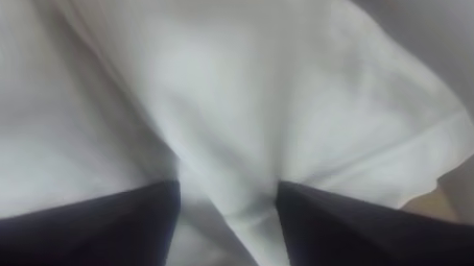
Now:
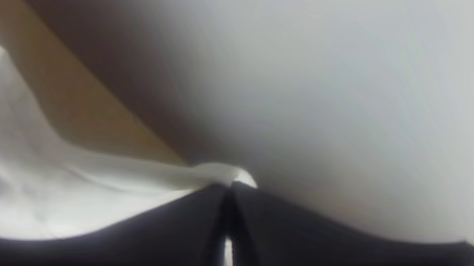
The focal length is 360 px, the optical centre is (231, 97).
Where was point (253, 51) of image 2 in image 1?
out of view
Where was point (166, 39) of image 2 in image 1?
out of view
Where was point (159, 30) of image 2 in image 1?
out of view
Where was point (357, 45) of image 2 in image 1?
out of view
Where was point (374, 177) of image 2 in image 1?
out of view
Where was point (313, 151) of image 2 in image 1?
out of view
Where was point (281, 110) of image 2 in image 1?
out of view
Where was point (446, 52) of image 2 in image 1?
out of view
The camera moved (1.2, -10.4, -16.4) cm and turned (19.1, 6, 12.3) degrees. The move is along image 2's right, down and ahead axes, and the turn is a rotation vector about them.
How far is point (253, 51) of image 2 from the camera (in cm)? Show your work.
In image 1: out of view, so can't triangulate
Depth by eye: about 39.4 cm
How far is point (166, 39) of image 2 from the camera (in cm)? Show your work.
In image 1: out of view, so can't triangulate
Depth by eye: about 46.5 cm
